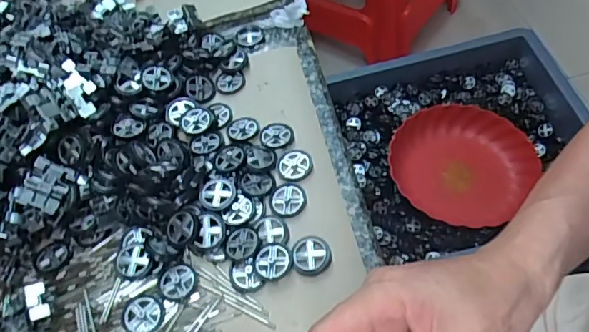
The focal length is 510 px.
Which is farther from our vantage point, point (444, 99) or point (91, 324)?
point (444, 99)

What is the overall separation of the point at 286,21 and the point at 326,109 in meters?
0.113

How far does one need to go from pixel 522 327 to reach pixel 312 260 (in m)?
0.145

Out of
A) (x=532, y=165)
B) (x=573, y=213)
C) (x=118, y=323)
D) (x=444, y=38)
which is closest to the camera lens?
(x=573, y=213)

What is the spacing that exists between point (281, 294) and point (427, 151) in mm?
610

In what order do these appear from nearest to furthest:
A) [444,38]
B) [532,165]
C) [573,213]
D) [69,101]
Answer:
[573,213] < [69,101] < [532,165] < [444,38]

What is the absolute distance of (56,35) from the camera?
1.488 feet

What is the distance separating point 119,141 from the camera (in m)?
0.414

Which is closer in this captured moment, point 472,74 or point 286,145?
point 286,145

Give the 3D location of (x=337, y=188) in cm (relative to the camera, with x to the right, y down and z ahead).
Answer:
(3.2, 1.7, 38.5)

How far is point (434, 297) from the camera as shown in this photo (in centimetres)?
23.3

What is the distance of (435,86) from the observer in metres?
0.956

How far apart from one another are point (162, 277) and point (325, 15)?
1.071m

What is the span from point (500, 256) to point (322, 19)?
3.767 ft

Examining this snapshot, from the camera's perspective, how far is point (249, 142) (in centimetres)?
41.7

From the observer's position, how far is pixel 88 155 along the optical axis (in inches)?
15.70

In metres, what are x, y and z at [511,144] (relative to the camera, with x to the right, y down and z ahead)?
(0.380, -0.037, 0.899)

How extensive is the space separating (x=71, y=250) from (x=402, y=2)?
1.131 m

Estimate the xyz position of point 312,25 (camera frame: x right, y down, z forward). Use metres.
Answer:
(0.046, -0.369, 1.347)

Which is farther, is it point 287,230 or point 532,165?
point 532,165

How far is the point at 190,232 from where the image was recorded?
363 mm

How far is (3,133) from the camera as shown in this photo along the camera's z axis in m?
0.397

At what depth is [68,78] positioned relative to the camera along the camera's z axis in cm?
43.2
